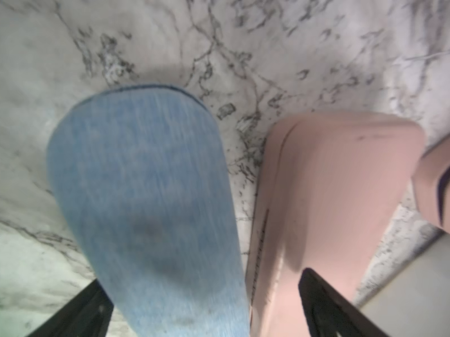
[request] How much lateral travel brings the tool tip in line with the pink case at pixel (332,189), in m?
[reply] 0.054 meters to the right.
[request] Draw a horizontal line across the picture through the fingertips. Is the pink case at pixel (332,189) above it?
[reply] Yes.
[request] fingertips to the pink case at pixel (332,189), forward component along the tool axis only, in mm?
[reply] Approximately 6 millimeters.
